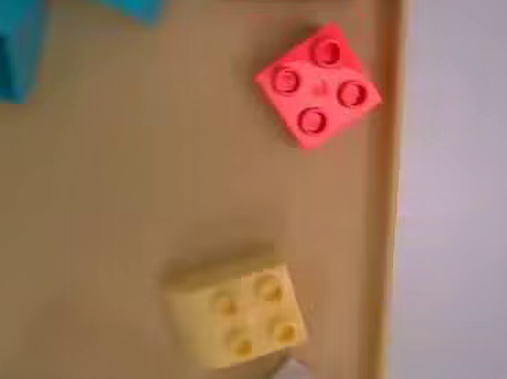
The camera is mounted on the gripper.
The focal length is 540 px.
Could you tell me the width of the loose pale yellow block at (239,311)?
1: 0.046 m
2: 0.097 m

1

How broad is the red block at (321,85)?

0.033 m

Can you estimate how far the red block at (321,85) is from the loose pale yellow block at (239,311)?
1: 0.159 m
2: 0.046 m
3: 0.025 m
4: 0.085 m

4

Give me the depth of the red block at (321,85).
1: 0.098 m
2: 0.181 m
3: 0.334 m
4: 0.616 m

2

